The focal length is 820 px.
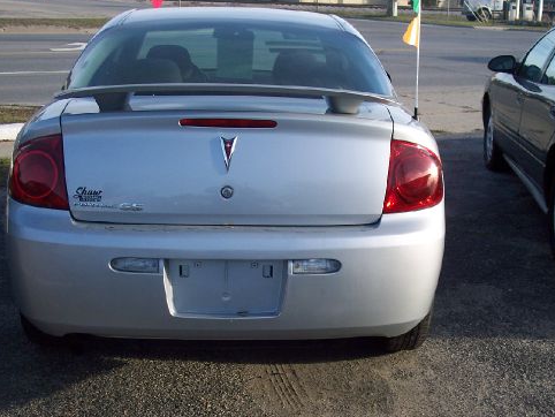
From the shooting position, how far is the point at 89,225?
3.22 m

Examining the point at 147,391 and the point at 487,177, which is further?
the point at 487,177

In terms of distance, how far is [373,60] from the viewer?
4.53 metres

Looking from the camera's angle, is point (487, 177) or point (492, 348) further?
point (487, 177)

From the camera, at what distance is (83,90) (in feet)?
12.6

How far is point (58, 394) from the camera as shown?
3604 millimetres

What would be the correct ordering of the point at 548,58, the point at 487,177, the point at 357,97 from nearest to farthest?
the point at 357,97 → the point at 548,58 → the point at 487,177

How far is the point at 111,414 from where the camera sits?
11.3 ft

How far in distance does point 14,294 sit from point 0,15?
34.8 meters

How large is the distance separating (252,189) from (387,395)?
117 centimetres

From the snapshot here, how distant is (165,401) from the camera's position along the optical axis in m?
3.57

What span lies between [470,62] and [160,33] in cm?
1878

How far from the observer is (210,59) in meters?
4.59

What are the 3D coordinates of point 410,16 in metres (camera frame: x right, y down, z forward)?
(8.39, -12.09, 51.57)

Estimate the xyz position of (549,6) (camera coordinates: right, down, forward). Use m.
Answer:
(21.82, -16.19, 65.38)

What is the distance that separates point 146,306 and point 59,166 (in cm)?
66

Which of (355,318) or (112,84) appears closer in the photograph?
(355,318)

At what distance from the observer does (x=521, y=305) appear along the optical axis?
4.69m

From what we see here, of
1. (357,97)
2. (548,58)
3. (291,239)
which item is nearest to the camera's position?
(291,239)

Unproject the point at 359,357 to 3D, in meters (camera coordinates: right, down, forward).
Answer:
(0.36, 0.65, 3.54)

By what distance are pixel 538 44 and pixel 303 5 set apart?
59478mm

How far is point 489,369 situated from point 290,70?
180cm

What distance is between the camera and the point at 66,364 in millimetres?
3896
